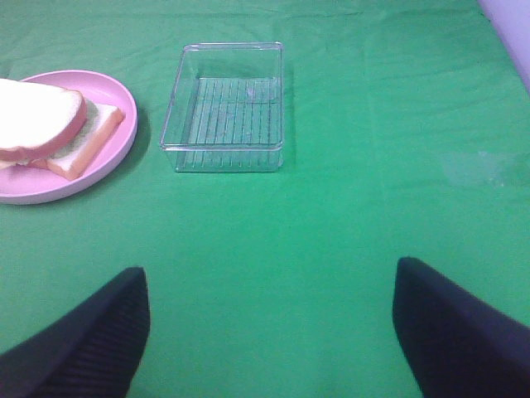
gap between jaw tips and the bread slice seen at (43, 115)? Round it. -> That's about 17 in.
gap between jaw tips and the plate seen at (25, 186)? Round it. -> That's about 17 in.
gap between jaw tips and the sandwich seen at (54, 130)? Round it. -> That's about 16 in.
